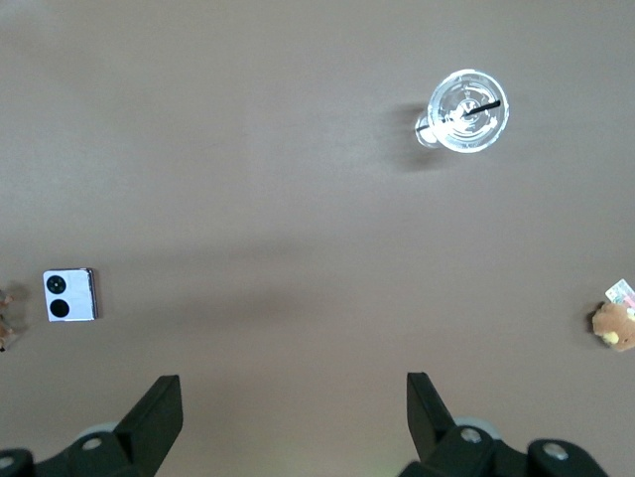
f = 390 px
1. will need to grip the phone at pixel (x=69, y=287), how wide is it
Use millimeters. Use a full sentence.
In reality, the phone at pixel (x=69, y=287) is 80 millimeters wide.
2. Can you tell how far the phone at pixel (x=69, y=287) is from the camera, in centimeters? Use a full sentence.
The estimated depth of the phone at pixel (x=69, y=287) from the camera is 61.8 centimeters.
